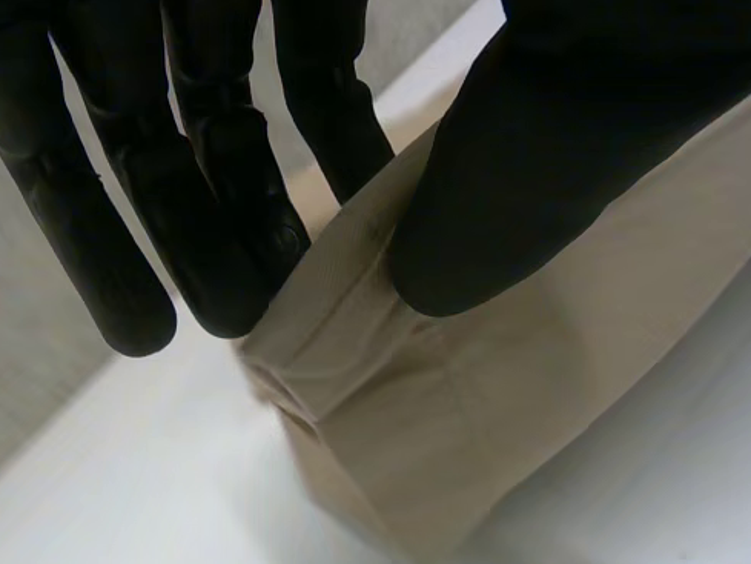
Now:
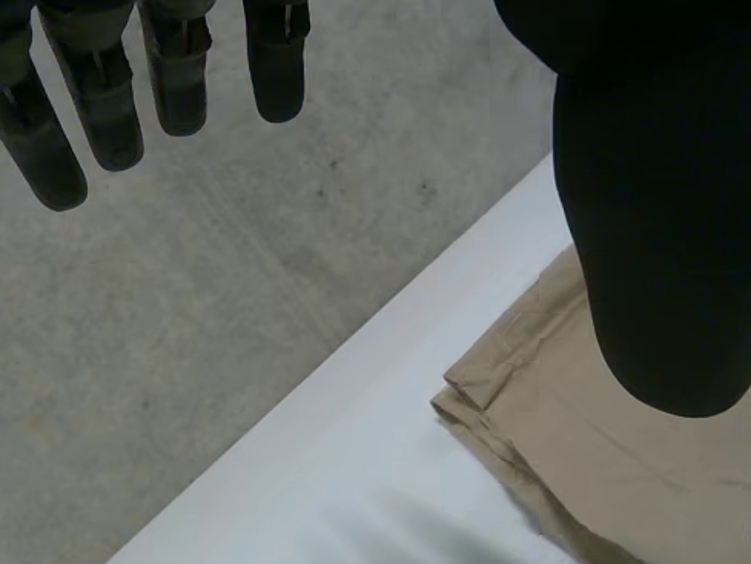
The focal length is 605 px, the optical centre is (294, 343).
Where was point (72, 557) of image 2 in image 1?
[22, 414]
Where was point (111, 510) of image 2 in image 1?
[57, 367]
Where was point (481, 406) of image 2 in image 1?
moved
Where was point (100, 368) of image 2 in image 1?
[31, 220]
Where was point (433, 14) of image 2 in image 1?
out of view
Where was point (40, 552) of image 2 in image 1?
out of view
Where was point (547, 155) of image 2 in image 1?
out of view
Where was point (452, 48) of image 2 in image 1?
out of view
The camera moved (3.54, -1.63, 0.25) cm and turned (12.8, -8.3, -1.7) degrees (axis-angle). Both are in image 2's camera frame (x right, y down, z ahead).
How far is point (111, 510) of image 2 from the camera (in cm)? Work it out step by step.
In image 1: (57, 367)
Lens distortion: small
With the camera's turn undone = (57, 367) rotated by (-12.8, 8.3, 1.7) degrees = (145, 496)
Parallax in x = 145 - 111 = 34 px
Pixels from centre = 145 - 294 = -149 px
Depth = (focal length × move right - pixels from centre × move ahead) / parallax = (605 × 3.54 - (-149) × 0.25) / 34 = (2141.7 - (-37.25)) / 34 = 2178.95 / 34 = 64.1 cm
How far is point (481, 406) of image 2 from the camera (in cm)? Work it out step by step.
In image 1: it moved, so can't triangulate
Estimated depth ≈ 36.4 cm
